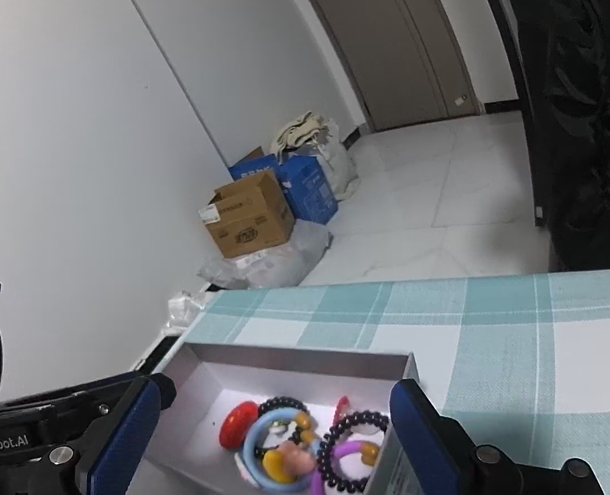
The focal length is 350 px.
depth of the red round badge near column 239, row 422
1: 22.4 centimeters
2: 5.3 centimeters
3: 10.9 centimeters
1: 22.4 centimeters

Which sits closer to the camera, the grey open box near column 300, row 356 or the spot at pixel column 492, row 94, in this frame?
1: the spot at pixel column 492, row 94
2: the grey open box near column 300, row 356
2: the grey open box near column 300, row 356

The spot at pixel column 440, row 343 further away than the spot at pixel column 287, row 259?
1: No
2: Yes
1: No

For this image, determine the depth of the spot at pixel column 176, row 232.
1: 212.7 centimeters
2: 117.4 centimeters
2: 117.4 centimeters

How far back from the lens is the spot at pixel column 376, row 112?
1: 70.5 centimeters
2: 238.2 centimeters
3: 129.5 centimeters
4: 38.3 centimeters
2: 238.2 centimeters

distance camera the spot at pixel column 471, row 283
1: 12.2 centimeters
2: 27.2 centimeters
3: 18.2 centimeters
2: 27.2 centimeters

